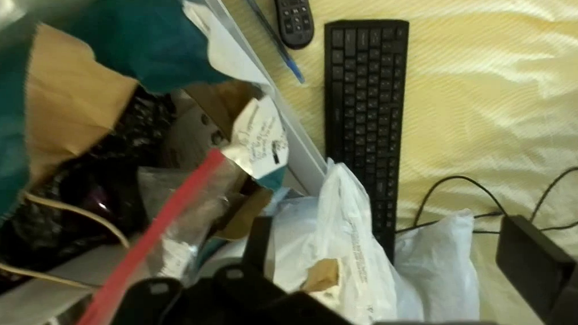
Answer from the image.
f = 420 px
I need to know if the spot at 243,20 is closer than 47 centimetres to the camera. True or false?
false
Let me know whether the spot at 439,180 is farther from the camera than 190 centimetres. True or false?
false
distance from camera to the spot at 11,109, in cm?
35.7 centimetres
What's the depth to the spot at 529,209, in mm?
875 millimetres
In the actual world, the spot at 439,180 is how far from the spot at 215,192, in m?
0.531 metres
